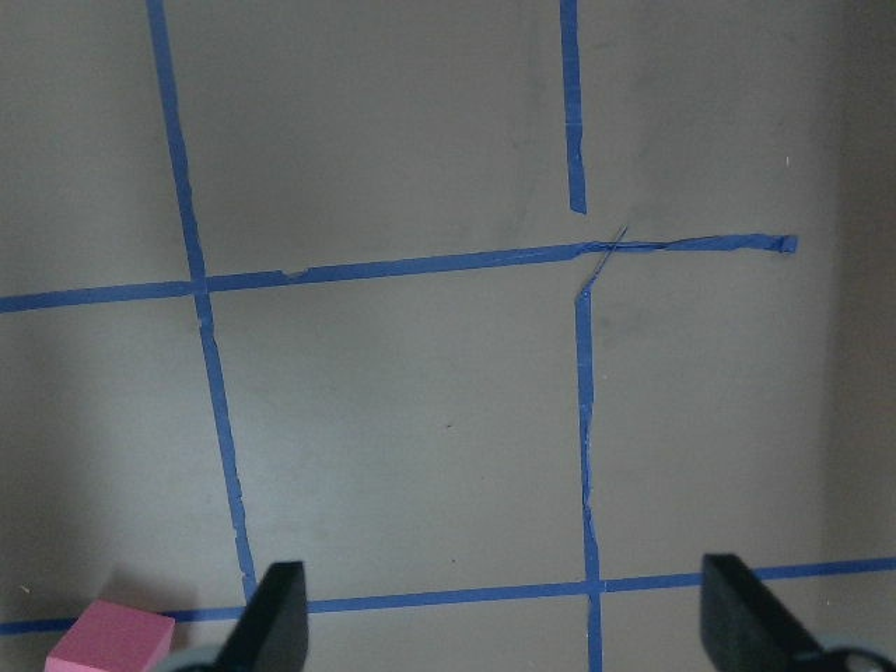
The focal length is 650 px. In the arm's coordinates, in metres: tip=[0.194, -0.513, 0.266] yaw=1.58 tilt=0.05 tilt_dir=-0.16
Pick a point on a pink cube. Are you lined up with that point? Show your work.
Pink cube: pixel (114, 637)
Going straight down, the gripper lands at: (475, 363)
Gap right in the picture ≈ -0.251 m
Gap up in the picture ≈ -0.182 m
Picture right, in the arm's axes = (cos(yaw), sin(yaw)) = (cos(1.58), sin(1.58)) = (-0.009, 1.000)
Picture up, in the arm's axes = (-sin(yaw), cos(yaw)) = (-1.000, -0.009)
Move = gap right × picture right + gap up × picture up = -0.251 × (-0.009, 1.000) + (-0.182) × (-1.000, -0.009) = (0.184, -0.249) m
Target = tip + move = (0.194, -0.513) + (0.184, -0.249) = (0.378, -0.762) m
Distance to move = √(0.184² + (-0.249)²) = 0.310 m
Lined up (within 0.02 m)? 0.310 ≥ 0.02, so no
